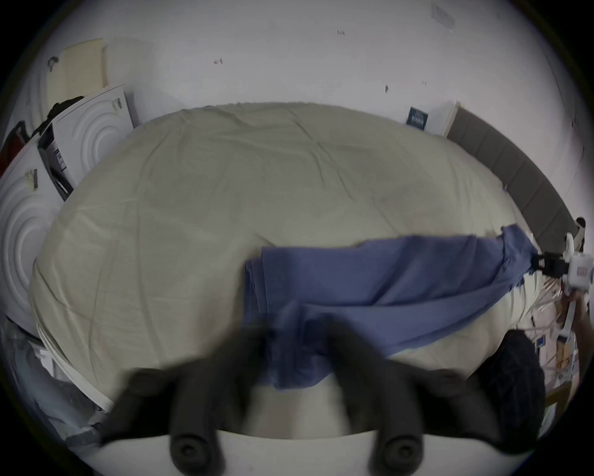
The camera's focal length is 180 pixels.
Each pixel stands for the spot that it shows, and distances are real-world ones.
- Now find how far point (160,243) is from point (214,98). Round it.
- 101 cm
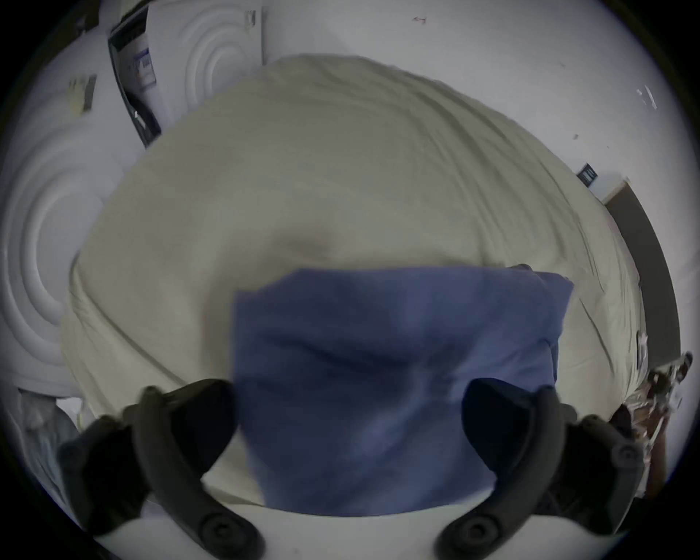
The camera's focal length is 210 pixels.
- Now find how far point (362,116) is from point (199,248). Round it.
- 28 cm
